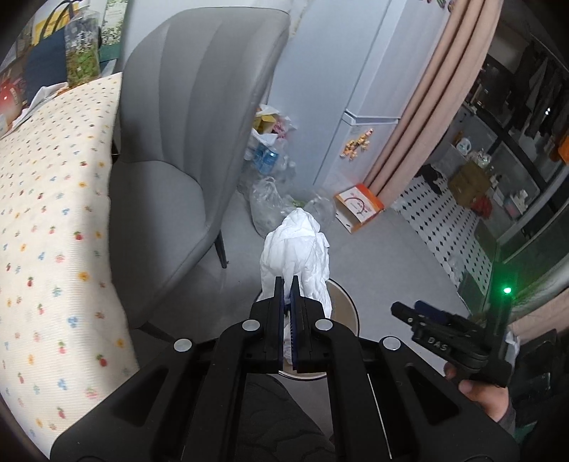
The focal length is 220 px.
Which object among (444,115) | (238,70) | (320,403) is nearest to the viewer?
(238,70)

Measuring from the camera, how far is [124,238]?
1.317 ft

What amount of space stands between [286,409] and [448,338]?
250 millimetres

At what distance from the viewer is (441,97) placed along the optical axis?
0.71 meters

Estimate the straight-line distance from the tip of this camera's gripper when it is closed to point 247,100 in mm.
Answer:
294

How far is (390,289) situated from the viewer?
1016 millimetres

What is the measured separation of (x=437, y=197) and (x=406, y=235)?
0.90m

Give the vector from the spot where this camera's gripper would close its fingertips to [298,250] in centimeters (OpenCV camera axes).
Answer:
(0.9, -2.1, 0.3)

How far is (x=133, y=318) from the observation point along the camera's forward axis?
12.88 inches

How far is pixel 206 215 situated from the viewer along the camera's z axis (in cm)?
48.3

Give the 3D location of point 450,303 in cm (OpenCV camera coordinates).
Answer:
(106.5, 48.6, 104.5)

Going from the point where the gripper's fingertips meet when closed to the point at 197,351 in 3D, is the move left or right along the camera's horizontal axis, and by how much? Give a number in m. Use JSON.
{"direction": "left", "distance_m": 0.031}

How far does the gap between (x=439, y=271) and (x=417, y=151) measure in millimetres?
808

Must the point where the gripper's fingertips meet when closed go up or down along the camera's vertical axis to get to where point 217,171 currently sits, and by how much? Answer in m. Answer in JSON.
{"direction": "up", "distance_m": 0.143}

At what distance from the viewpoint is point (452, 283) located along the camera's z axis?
1145mm

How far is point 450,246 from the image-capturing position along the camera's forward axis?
1.36 meters

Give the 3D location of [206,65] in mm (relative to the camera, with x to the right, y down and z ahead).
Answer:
(-176, -368, 371)

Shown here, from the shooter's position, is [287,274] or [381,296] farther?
[381,296]

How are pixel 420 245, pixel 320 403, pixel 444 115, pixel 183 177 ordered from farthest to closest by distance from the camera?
pixel 420 245 → pixel 444 115 → pixel 320 403 → pixel 183 177

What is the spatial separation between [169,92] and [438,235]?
1820 mm

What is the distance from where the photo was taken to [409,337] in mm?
869

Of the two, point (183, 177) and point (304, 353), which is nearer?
point (304, 353)

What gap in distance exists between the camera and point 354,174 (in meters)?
1.12

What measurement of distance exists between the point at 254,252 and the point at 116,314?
85.9 centimetres

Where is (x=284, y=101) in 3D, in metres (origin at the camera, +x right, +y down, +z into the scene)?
(0.002, -0.622, 0.954)

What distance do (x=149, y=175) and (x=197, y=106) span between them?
0.799ft

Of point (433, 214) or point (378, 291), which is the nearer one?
point (378, 291)
